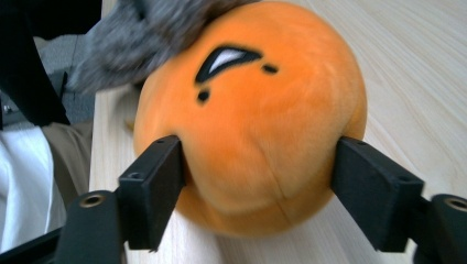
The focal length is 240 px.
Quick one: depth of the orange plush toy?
84 mm
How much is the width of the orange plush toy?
84 mm
